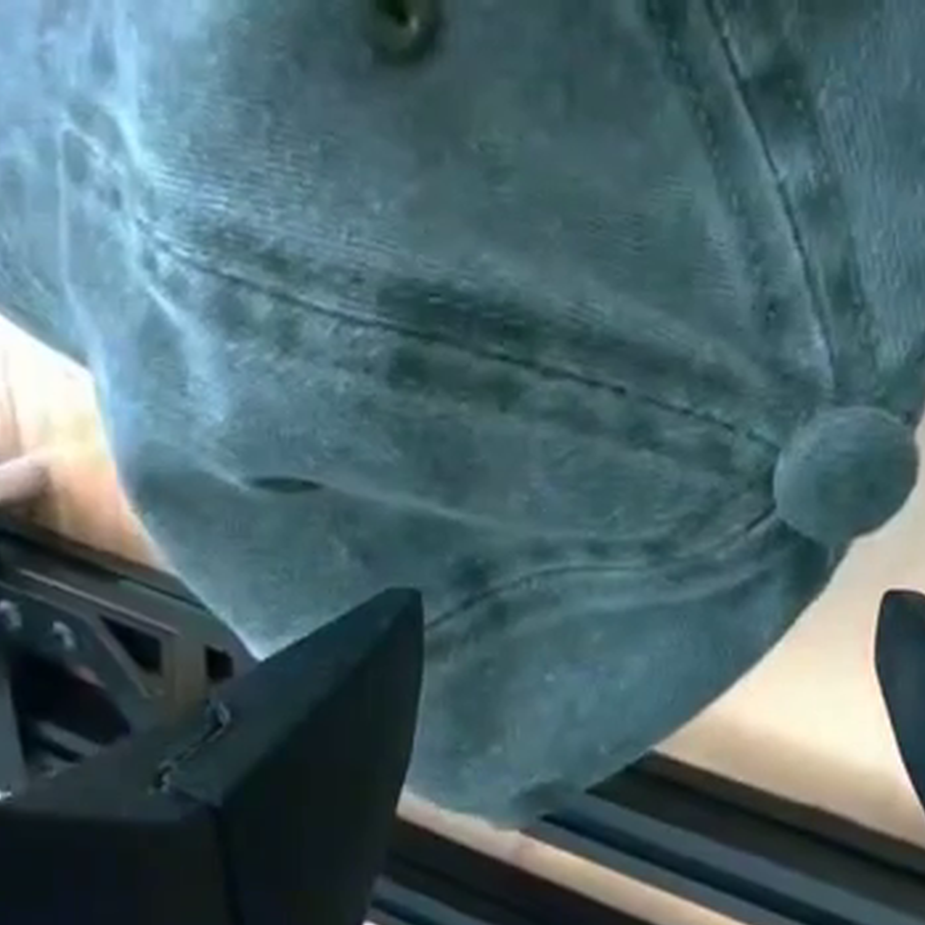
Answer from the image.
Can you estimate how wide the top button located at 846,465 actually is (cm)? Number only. 1.6
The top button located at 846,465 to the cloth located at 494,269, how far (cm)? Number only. 4.5
